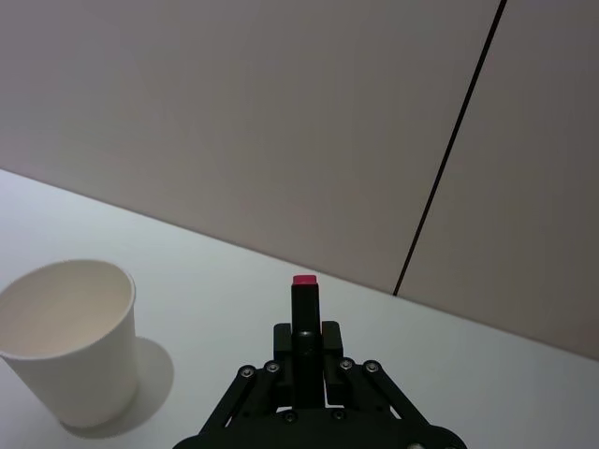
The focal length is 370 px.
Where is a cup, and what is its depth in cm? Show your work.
Pixel: (67, 327)
Edges: (65, 261), (70, 426)
Size in pixels = √((70 - 65)² + (426 - 261)²) = 165 px
Real size ≈ 13.1 cm
Depth = focal length · real size / size in pixels = 370 · 13.1 / 165 = 29.4 cm
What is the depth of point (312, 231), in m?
0.458
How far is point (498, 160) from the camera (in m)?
0.341
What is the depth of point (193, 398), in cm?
32.7
